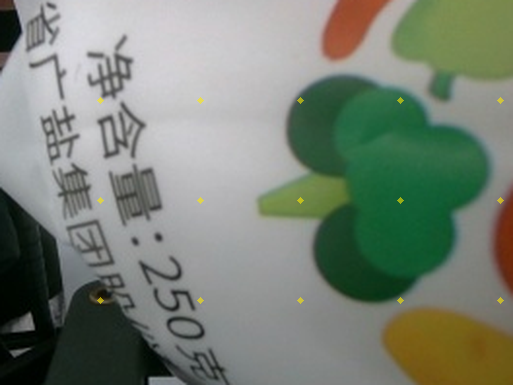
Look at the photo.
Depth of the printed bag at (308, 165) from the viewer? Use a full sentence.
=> The range from the camera to the printed bag at (308, 165) is 2.0 in.
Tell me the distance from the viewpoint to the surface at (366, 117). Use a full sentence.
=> The camera sees the surface at (366, 117) at a depth of 1.9 in.
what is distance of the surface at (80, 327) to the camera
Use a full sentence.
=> The depth of the surface at (80, 327) is 3.0 in.
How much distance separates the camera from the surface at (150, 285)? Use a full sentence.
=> Judging by eye, the surface at (150, 285) is 2.6 in from the camera.
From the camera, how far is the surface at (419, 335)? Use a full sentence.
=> The estimated depth of the surface at (419, 335) from the camera is 2.0 in.
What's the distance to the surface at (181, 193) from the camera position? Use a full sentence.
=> Seen from the camera, the surface at (181, 193) lies at a depth of 2.3 in.
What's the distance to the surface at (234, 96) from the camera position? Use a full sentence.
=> In this image, the depth of the surface at (234, 96) is roughly 2.1 in.
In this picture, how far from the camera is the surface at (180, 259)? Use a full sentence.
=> The camera sees the surface at (180, 259) at a depth of 2.4 in.
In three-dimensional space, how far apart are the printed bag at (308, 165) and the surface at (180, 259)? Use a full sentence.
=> The printed bag at (308, 165) and the surface at (180, 259) are 0.9 in apart.
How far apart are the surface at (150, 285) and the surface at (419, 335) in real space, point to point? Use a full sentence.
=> distance from the surface at (150, 285) to the surface at (419, 335) is roughly 1.5 in
